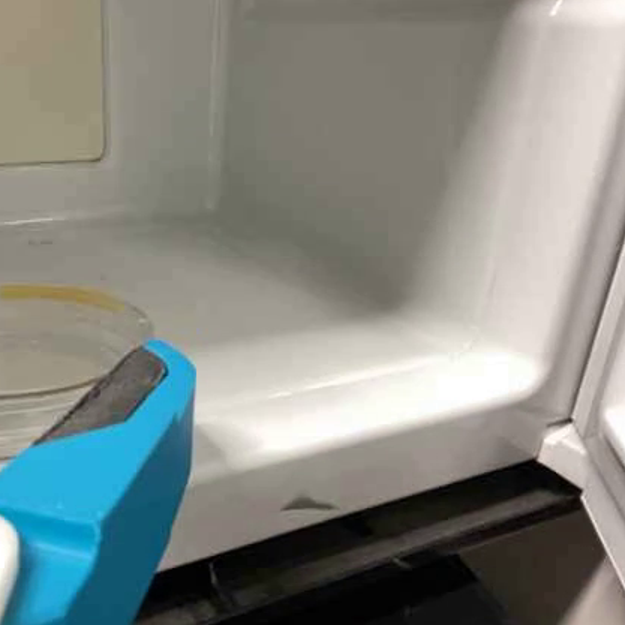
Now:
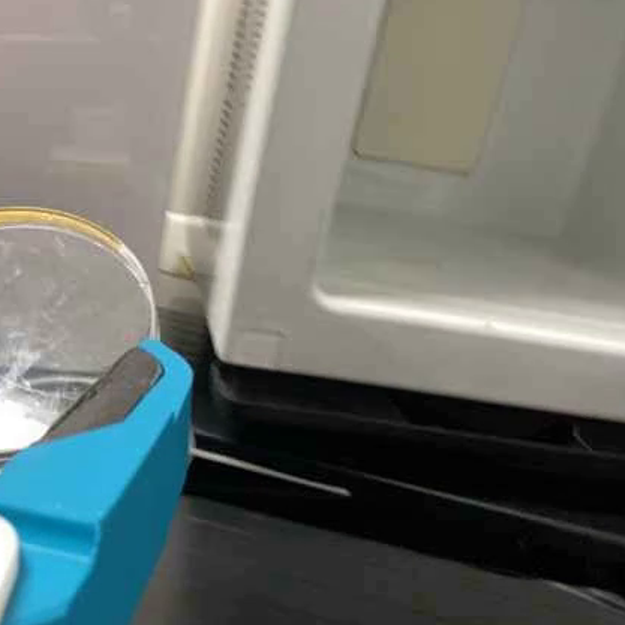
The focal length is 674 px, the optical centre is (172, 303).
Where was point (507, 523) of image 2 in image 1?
out of view
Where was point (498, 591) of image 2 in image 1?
out of view
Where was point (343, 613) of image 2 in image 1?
out of view
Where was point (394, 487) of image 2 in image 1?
out of view
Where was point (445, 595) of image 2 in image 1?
out of view
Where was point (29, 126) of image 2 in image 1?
out of view
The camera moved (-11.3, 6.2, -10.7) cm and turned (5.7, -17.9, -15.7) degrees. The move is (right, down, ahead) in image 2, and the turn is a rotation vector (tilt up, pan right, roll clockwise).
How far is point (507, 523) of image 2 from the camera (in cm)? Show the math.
Match in image 1: out of view, so can't triangulate
Depth by eye ~ 28.8 cm
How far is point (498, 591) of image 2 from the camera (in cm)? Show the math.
Match in image 1: out of view, so can't triangulate
Depth by eye ~ 23.6 cm
